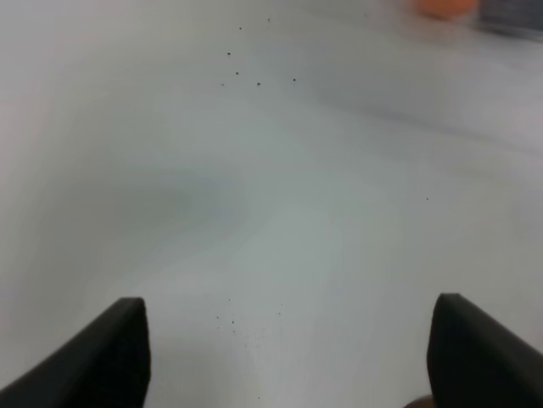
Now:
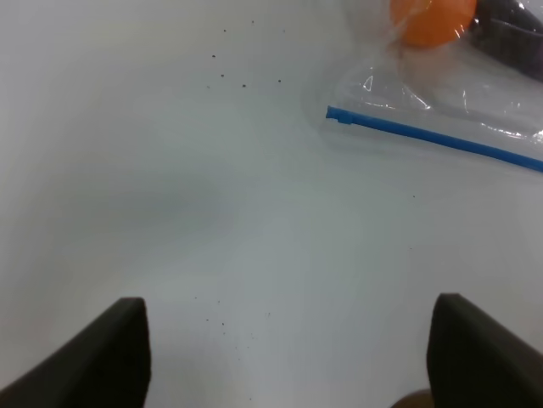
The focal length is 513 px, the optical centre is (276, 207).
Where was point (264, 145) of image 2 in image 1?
[274, 145]
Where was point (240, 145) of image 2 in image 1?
[251, 144]
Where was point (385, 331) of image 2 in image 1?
[394, 334]
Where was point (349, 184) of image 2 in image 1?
[359, 184]
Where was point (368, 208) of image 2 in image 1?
[379, 209]
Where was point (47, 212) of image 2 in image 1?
[57, 208]
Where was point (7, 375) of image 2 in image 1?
[14, 369]
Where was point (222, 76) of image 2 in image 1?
[234, 74]
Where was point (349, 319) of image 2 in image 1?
[358, 321]
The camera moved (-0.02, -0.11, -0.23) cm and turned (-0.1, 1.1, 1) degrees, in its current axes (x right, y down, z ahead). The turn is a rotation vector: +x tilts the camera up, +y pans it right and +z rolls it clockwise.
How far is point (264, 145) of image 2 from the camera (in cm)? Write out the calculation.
Same point in image 1: (274, 145)
Lens distortion: small
With the camera's turn undone = (274, 145) rotated by (0.1, -1.1, -1) degrees = (263, 144)
Disparity in x = 263 − 264 = -1 px, too small to triangulate
Estimated depth ≈ 44.7 cm
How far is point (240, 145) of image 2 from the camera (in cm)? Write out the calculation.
Same point in image 1: (251, 144)
Lens distortion: small
With the camera's turn undone = (251, 144) rotated by (0.1, -1.1, -1) degrees = (240, 144)
Disparity in y = 144 − 145 = -1 px, too small to triangulate
Estimated depth ≈ 44.6 cm
